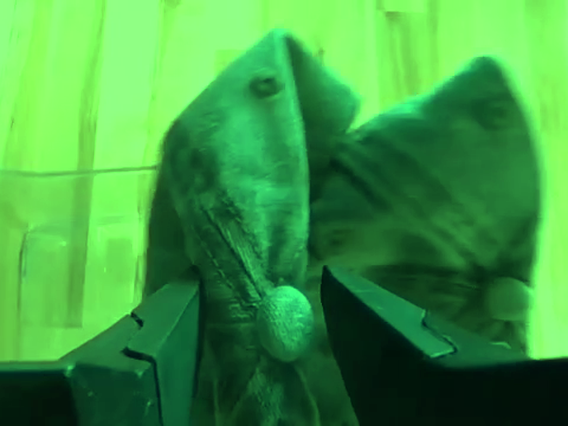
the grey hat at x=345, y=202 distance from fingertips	4.6 cm
